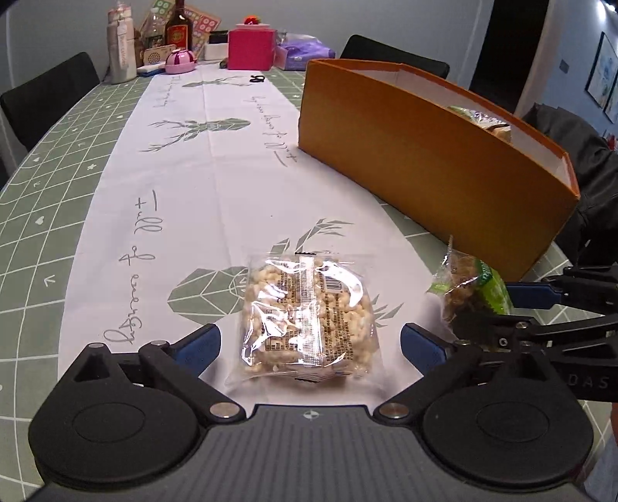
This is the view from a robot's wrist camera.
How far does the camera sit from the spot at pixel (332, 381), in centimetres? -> Close to 16.0 centimetres.
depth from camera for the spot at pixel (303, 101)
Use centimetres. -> 29.7 centimetres.
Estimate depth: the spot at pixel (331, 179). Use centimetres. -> Close to 30.2 centimetres.
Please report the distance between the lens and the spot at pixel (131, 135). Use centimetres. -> Roughly 33.9 centimetres from the viewpoint.
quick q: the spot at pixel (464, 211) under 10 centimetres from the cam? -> no
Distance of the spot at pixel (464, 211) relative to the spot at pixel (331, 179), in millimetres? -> Around 143 millimetres.
